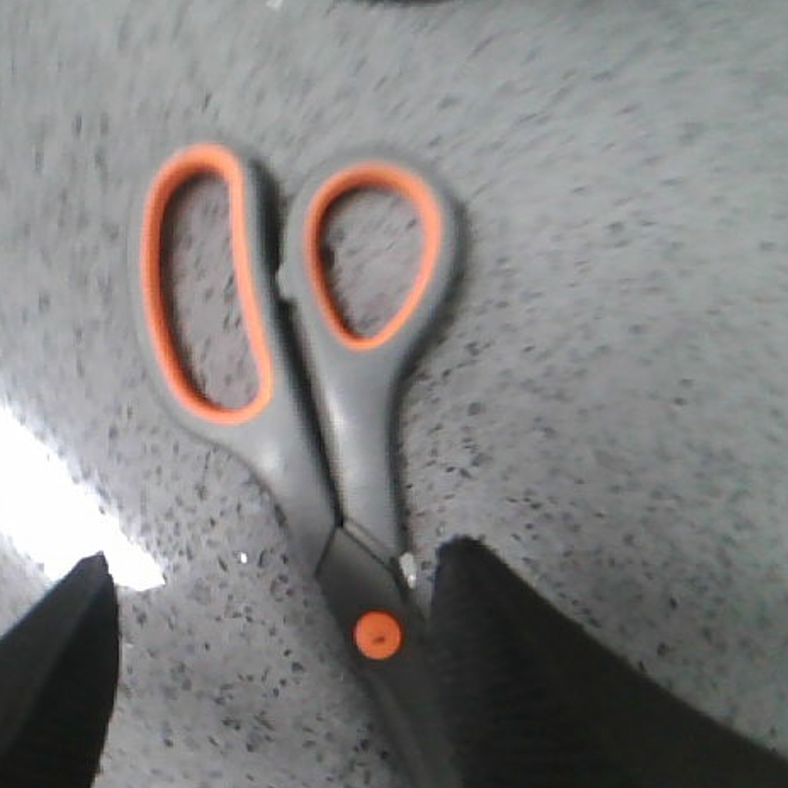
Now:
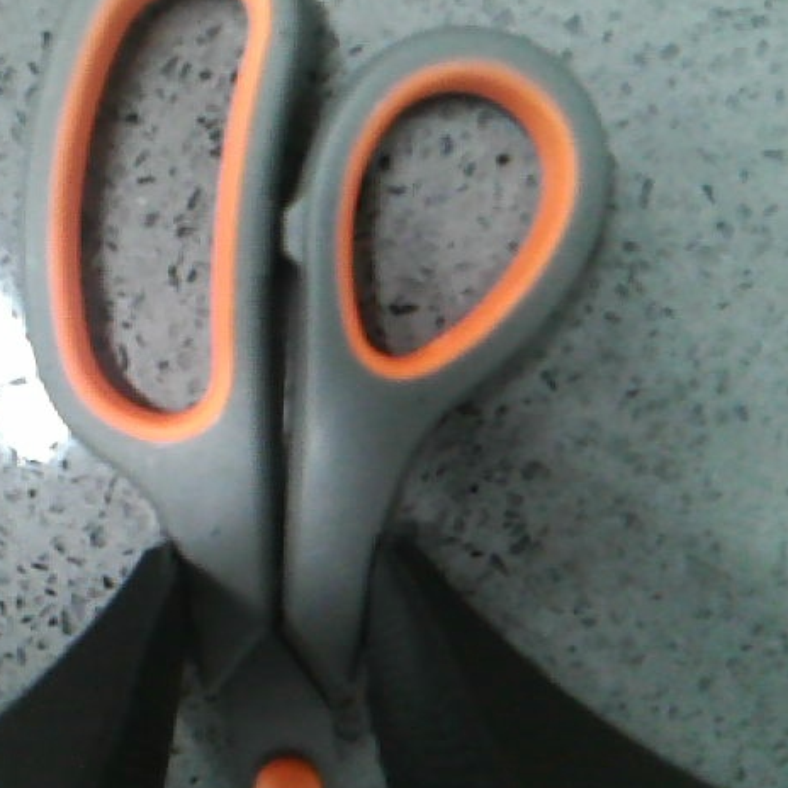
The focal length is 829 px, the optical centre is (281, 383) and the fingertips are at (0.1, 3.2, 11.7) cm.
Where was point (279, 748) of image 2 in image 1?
[364, 606]
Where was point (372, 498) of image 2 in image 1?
[376, 423]
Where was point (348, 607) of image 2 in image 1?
[384, 498]
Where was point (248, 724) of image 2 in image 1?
[340, 593]
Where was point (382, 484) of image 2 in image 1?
[380, 413]
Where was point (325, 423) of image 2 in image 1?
[334, 385]
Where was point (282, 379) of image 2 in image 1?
[301, 369]
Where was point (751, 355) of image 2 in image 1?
[600, 312]
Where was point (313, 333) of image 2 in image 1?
[312, 334]
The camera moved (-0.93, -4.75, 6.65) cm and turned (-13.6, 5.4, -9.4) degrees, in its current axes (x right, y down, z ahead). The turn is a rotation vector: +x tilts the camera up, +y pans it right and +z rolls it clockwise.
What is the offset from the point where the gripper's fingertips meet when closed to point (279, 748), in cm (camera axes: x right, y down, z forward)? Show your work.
In image 1: (364, 606)
Lens distortion: small
Without the rotation = (364, 606) rotated by (13.6, -5.4, 9.4) degrees = (264, 408)
Shift in y = 408 - 748 = -340 px
Pixels from centre = 408 - 383 = 25 px
Depth = (focal length * move down - pixels from centre * move ahead) / shift = (829 * (-4.75) - 25 * 6.65) / (-340) = (-3937.75 - 166.25) / (-340) = -4104 / (-340) = 12.1 cm
Right of the camera = (x - centre x) * depth / focal length = (279 - 281) * 12.1 / 829 = 0.0 cm
Down from the camera = (y - centre y) * depth / focal length = (748 - 383) * 12.1 / 829 = 5.3 cm
Offset = (right, down, depth) - fingertips = (0.0, 5.3, 12.1) - (0.1, 3.2, 11.7) = (-0.1, 2.1, 0.4) cm
Between the fingers? no
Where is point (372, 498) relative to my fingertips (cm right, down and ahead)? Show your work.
In image 1: (376, 423)
Lens distortion: small
Without the rotation = (376, 423) rotated by (13.6, -5.4, 9.4) degrees = (307, 234)
Shift in y = 234 - 498 = -264 px
Pixels from centre = 234 - 383 = -149 px
Depth = (focal length * move down - pixels from centre * move ahead) / shift = (829 * (-4.75) - (-149) * 6.65) / (-264) = (-3937.75 - (-990.85)) / (-264) = -2946.9 / (-264) = 11.2 cm
Right of the camera = (x - centre x) * depth / focal length = (372 - 281) * 11.2 / 829 = 1.2 cm
Down from the camera = (y - centre y) * depth / focal length = (498 - 383) * 11.2 / 829 = 1.6 cm
Offset = (right, down, depth) - fingertips = (1.2, 1.6, 11.2) - (0.1, 3.2, 11.7) = (1.1, -1.6, -0.5) cm
Between the fingers? maybe
